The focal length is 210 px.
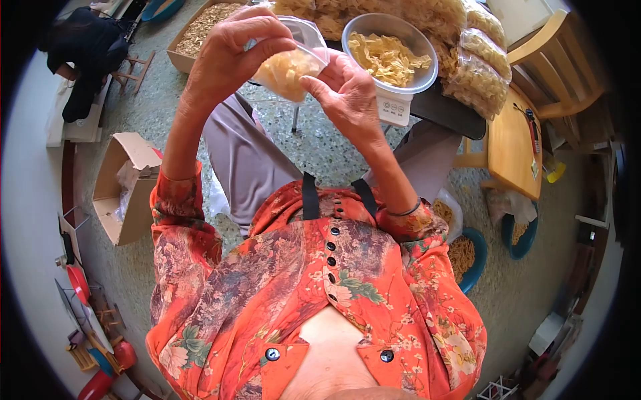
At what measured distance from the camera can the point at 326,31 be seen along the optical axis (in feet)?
1.021

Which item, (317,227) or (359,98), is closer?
(359,98)

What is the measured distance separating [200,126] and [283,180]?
27.0 cm

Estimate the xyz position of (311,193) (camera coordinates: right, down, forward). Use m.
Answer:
(-0.014, -0.006, 0.462)

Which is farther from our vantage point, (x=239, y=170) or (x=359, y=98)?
(x=239, y=170)

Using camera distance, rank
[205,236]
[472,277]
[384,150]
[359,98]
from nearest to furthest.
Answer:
1. [359,98]
2. [384,150]
3. [205,236]
4. [472,277]

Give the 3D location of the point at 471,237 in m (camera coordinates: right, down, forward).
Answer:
(0.840, 0.229, 0.869)

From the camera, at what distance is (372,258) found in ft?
0.886

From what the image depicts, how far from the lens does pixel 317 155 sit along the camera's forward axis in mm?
872

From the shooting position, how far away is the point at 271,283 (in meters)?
0.222

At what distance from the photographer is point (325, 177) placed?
2.899ft

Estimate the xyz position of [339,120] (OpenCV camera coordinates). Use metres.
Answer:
(0.025, -0.085, 0.221)

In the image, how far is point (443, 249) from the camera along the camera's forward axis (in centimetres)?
27.9

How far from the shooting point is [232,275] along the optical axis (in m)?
0.239

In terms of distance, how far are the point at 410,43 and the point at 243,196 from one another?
51.7 centimetres

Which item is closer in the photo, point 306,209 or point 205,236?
point 205,236

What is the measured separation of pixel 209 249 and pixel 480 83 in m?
0.597

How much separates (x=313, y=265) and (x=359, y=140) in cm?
15.4

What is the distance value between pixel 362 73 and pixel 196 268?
1.002 ft

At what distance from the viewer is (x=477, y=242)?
82.7cm

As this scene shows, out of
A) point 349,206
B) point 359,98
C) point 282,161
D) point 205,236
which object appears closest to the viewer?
point 359,98

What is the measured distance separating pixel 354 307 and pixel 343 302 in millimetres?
13

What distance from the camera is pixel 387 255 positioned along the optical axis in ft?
0.918
